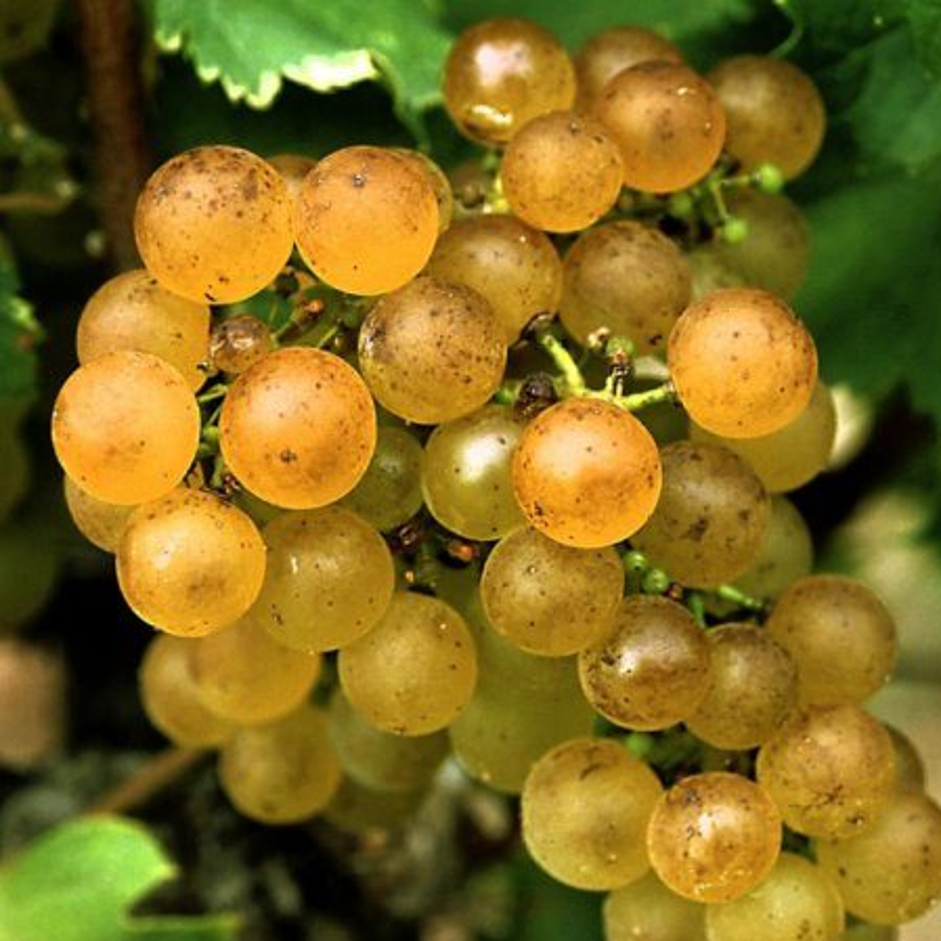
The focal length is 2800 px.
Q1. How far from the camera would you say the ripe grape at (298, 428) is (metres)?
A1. Roughly 0.254 metres.

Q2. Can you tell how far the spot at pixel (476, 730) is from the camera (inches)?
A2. Roughly 11.4 inches from the viewpoint.

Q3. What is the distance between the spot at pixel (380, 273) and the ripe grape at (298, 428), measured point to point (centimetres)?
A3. Estimated: 2.0 centimetres.

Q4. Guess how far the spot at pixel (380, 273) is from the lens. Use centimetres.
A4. 26.5 centimetres.

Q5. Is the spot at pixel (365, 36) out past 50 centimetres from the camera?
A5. no

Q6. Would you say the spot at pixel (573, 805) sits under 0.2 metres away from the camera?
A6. no

